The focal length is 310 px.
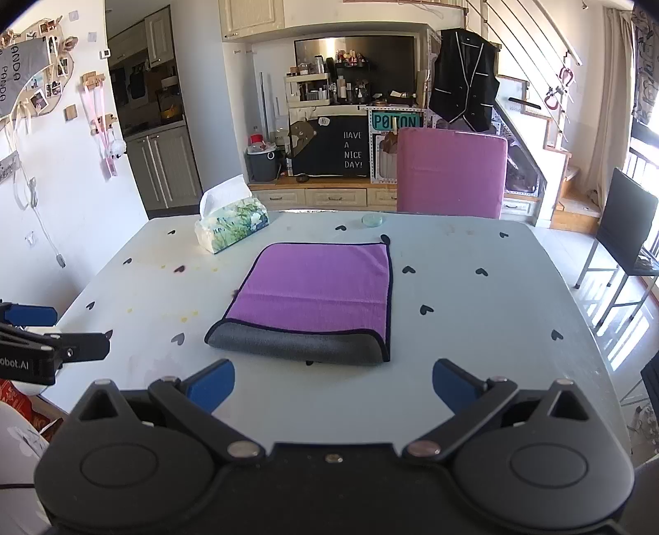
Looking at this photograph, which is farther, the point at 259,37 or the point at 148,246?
the point at 259,37

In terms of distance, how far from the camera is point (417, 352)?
0.465 m

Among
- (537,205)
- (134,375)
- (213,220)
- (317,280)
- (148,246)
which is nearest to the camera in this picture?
(134,375)

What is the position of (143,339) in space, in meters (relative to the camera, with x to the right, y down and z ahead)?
(-0.376, 0.106, 0.507)

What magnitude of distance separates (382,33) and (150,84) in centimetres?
227.9

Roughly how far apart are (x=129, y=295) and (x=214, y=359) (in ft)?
1.103

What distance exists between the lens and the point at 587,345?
0.422 m

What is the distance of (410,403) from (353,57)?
2.240m

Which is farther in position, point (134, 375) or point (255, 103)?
point (255, 103)

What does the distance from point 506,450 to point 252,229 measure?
777mm

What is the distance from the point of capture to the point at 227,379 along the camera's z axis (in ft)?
0.382

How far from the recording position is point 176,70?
177.9 cm

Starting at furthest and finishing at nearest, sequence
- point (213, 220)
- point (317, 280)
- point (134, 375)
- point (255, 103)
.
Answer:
point (255, 103) > point (213, 220) > point (317, 280) > point (134, 375)

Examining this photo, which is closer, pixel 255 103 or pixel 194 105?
pixel 194 105

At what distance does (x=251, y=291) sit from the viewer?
596mm

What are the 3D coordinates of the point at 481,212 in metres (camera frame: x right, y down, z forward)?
(1.040, -0.518, 1.981)

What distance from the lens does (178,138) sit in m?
2.176

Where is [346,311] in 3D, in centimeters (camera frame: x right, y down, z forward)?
(1.8, 4.7, 53.8)

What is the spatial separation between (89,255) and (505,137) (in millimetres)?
2623

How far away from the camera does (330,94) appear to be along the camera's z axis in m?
1.982

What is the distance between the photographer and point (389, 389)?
1.370 feet

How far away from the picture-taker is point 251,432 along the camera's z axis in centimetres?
37.4

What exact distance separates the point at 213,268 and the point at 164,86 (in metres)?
2.355
